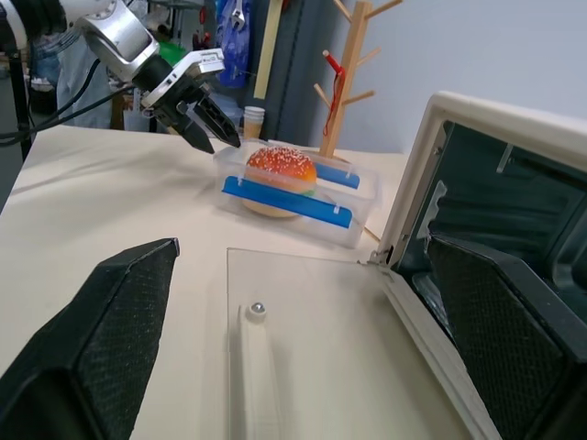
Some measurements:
Question: How far are the spot at pixel (x=474, y=123) and the spot at pixel (x=326, y=377) from each other? Answer in millimetres. Leave out the unit.
Answer: 199

Question: Quick check: how far is the spot at pixel (x=144, y=284) from the spot at pixel (x=437, y=236)? Answer in millimetres. Leave out the unit.
Answer: 75

Question: Compute the depth of the spot at pixel (x=326, y=377) in camera coordinates. Answer in millimetres. Leave out the unit.
Answer: 242

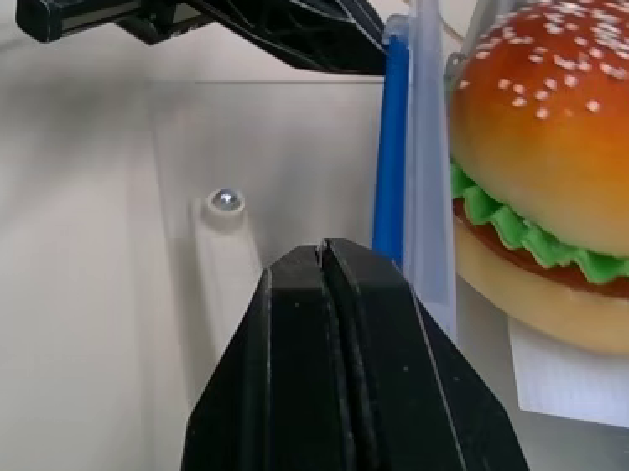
Question: How far are the spot at pixel (x=576, y=389) and the spot at pixel (x=626, y=207) from each other? Answer in millimetres. Leave out the unit.
Answer: 64

Question: Quick check: how far is the spot at pixel (x=175, y=9) from the spot at pixel (x=361, y=260)? Answer in millimetres. Leave out the unit.
Answer: 159

Question: Compute the depth of the spot at pixel (x=361, y=260) in camera coordinates. Answer in millimetres. Leave out the unit.
Answer: 83

